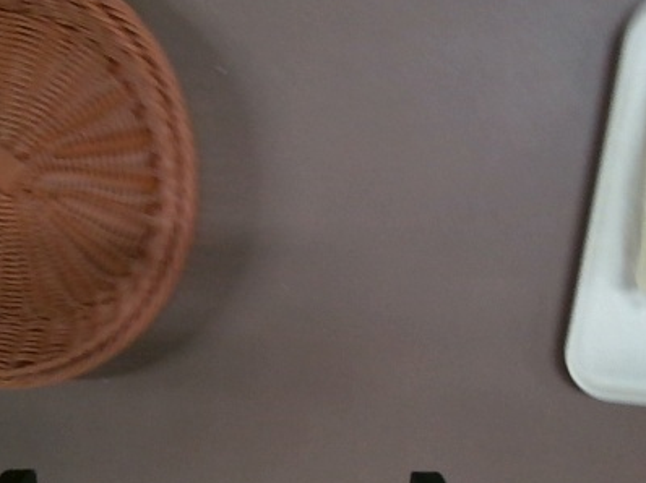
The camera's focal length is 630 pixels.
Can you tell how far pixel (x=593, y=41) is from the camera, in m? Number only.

0.414

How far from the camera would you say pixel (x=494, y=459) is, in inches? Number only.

18.2

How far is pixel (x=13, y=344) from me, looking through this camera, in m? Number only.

0.433

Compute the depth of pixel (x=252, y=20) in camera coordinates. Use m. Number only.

0.421

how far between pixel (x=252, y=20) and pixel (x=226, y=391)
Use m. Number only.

0.264

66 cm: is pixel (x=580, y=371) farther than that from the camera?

No.

